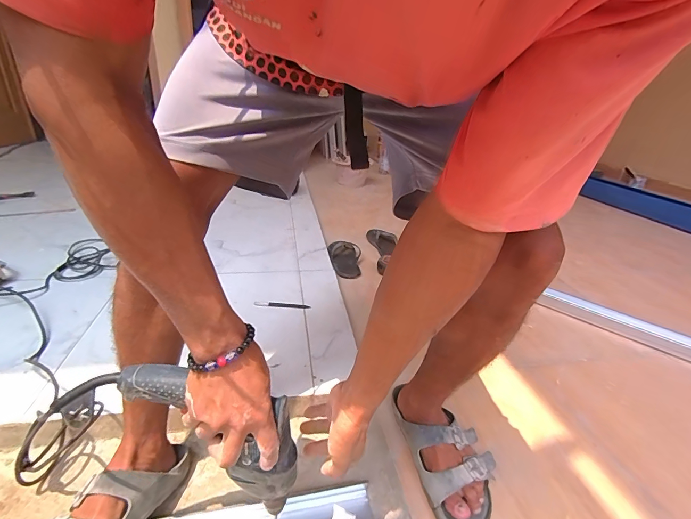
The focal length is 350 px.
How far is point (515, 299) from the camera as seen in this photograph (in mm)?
385

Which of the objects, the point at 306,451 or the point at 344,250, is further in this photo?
the point at 344,250

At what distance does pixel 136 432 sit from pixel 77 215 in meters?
1.222

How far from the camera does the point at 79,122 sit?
0.223 meters

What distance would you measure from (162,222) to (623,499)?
0.776 m

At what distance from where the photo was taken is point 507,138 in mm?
240

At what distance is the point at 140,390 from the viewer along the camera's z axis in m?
0.365

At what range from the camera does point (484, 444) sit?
640mm

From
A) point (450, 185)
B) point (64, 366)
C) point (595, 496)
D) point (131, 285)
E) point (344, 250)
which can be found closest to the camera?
point (450, 185)

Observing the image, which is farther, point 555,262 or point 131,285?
point 131,285

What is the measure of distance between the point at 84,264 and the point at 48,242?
0.861ft

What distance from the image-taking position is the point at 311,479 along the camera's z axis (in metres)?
0.570

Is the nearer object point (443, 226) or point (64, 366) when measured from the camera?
point (443, 226)

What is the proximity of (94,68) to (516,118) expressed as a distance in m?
0.270

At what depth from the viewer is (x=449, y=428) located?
59.3 cm

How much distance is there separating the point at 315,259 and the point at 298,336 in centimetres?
37.8

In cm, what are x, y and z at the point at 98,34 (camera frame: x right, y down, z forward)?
(-15.0, -13.6, 21.4)

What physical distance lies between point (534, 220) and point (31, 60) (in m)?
0.363

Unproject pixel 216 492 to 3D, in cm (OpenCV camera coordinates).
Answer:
(-20.7, 37.4, 56.9)

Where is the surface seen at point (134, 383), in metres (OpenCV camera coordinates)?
(-0.217, 0.128, 0.365)

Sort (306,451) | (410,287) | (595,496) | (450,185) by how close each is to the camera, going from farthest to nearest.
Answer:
(595,496)
(306,451)
(410,287)
(450,185)

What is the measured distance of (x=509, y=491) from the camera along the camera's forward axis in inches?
22.75

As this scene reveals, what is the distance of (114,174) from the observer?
9.52 inches
